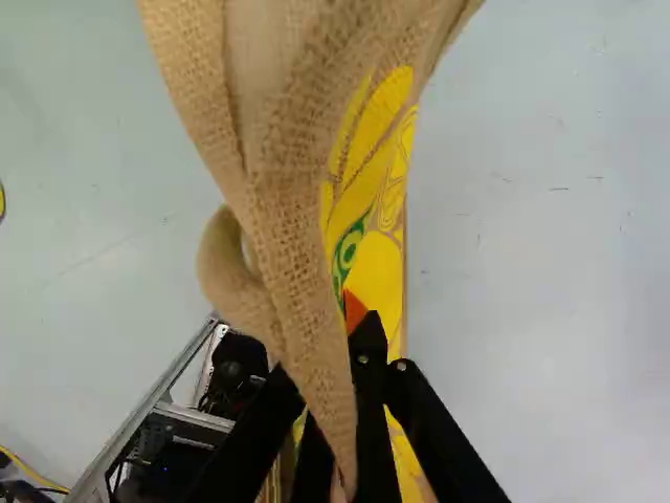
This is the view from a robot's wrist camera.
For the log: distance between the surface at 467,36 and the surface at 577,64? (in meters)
0.224

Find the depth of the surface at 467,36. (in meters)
0.441

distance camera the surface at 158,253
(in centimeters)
58.8

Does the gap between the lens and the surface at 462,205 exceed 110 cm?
No.

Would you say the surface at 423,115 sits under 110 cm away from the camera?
Yes.

